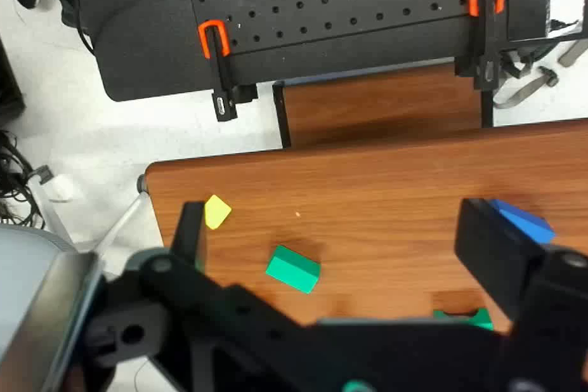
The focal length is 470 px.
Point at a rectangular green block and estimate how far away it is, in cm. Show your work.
Pixel: (290, 267)
Endpoints: (271, 258), (317, 281)
Apparent size = √((317 - 271)² + (281 - 258)²) = 51 px
Real size ≈ 6.3 cm
Distance from the camera = focal length × real size / apparent size = 470 × 6.3 / 51 = 58.1 cm
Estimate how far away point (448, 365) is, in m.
0.084
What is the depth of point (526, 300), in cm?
9.3
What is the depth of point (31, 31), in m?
1.429
